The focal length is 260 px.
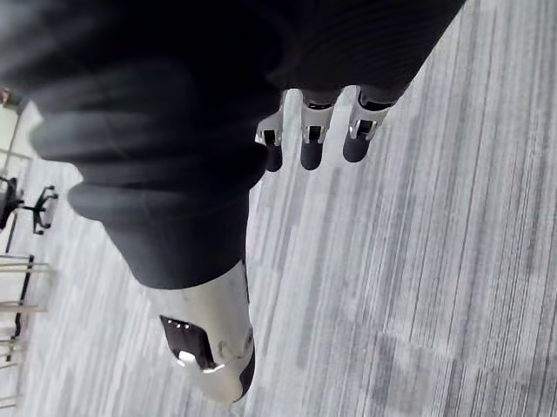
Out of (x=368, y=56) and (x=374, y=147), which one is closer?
(x=368, y=56)

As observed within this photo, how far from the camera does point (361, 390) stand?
1.919 ft

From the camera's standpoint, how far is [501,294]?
477 mm

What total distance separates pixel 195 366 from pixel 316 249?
0.645 metres

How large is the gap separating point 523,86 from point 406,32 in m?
0.693

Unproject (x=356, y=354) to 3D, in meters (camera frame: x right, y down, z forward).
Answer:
(0.196, 0.316, 0.608)

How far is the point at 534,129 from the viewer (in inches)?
19.57

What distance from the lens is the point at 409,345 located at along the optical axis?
548 millimetres

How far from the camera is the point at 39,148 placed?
60mm

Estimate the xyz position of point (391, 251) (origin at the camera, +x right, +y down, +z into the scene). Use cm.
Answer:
(27.7, 7.6, 60.8)

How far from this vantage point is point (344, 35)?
0.065m

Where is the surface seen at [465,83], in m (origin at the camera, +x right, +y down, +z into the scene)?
(0.437, -0.305, 0.588)

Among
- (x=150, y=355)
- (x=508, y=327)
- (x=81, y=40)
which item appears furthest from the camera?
(x=150, y=355)

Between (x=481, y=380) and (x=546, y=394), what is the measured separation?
0.302 ft

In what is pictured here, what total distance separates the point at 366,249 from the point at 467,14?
0.611 meters

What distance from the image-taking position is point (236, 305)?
8.8 cm

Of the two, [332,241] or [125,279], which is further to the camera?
[125,279]

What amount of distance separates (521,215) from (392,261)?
0.244 m

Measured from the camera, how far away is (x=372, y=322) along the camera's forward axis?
602 millimetres

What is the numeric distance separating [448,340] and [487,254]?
0.183 meters

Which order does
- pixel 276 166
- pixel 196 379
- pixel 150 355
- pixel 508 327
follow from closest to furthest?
pixel 196 379, pixel 276 166, pixel 508 327, pixel 150 355

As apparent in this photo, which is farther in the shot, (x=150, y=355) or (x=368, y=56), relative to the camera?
(x=150, y=355)

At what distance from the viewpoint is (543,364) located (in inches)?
16.63
